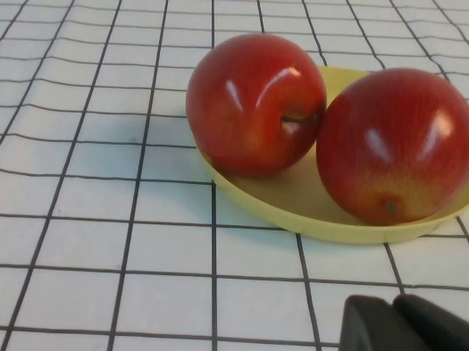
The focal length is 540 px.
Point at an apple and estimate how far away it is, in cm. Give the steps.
Position in the image: (255, 102)
Opposite edges: (255, 33), (255, 175)
Apparent span = 175 - 33 = 142 px
True span ≈ 8.1 cm
Depth = focal length · true span / apparent span = 540 · 8.1 / 142 = 30.8 cm
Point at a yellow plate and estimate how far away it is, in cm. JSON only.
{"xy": [291, 200], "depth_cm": 33.4}
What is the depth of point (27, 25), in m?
0.54
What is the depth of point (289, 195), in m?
0.34
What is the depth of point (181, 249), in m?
0.30
